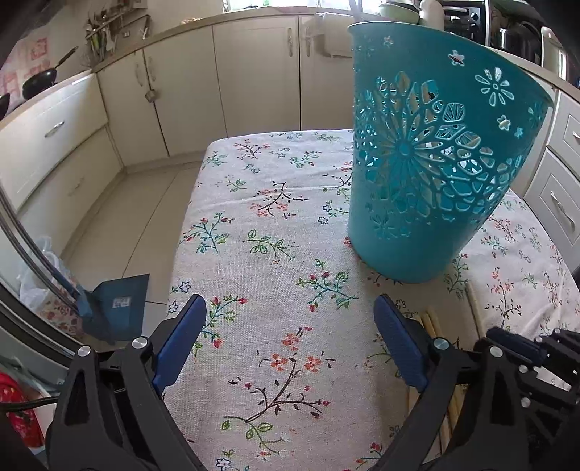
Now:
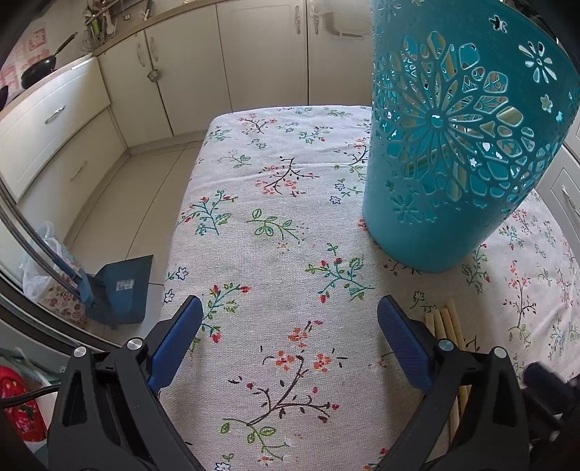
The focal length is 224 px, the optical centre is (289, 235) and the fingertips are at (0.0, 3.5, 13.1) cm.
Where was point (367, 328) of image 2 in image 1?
[353, 333]
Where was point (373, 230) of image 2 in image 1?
[357, 247]
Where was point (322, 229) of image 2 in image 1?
[311, 247]
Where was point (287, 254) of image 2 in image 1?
[280, 269]
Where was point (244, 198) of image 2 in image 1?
[241, 220]
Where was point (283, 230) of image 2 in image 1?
[276, 249]
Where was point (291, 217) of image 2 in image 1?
[283, 237]
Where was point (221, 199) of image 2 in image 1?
[219, 220]
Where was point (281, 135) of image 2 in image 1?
[274, 160]
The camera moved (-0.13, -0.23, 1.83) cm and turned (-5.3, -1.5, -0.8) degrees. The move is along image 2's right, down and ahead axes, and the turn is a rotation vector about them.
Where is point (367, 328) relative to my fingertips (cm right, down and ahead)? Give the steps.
Same point in image 1: (353, 333)
Lens distortion: large, but it has little effect on this depth
Corrected for the turn = (353, 333) rotated by (5.3, 1.5, 0.8) degrees = (356, 311)
Shift in y = 311 - 328 = -17 px
Pixels from centre = 311 - 235 = 76 px
Depth = (focal length * move down - pixels from centre * move ahead) / shift = (224 * (-0.23) - 76 * 1.83) / (-17) = (-51.52 - 139.08) / (-17) = -190.6 / (-17) = 11.2 cm
Right of the camera: about 4.4 cm
Down from the camera: about 5.2 cm
From the fingertips = (right, down, depth) - fingertips = (4.4, 5.2, 11.2) - (0.0, 3.5, 13.1) = (4.4, 1.7, -1.9) cm
If I closed now, would that point be between the fingertips? maybe
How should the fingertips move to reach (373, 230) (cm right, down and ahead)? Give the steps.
Same point in image 1: (357, 247)
Lens distortion: too large to triangulate
Depth: about 14.8 cm
Right of the camera: about 5.9 cm
Down from the camera: about -0.3 cm
From the fingertips = (right, down, depth) - fingertips = (5.9, -0.3, 14.8) - (0.0, 3.5, 13.1) = (5.9, -3.8, 1.7) cm
If I closed now, would that point be between the fingertips? no
